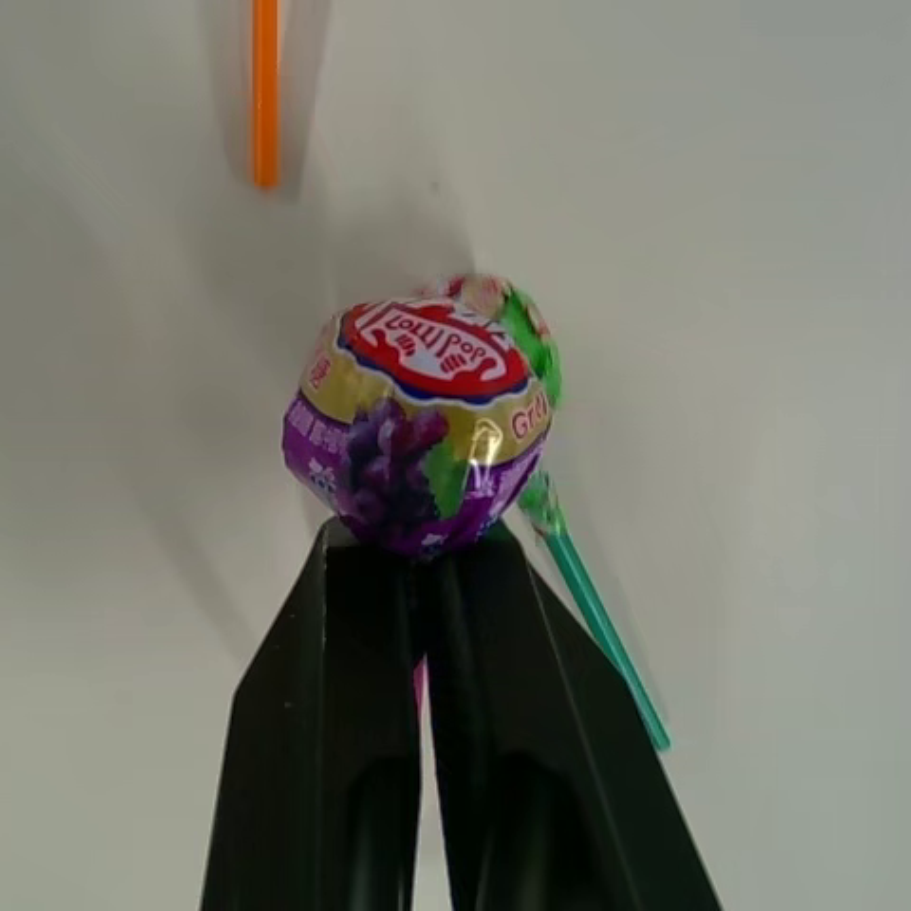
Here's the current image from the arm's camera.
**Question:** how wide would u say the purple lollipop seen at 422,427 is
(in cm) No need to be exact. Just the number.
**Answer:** 3

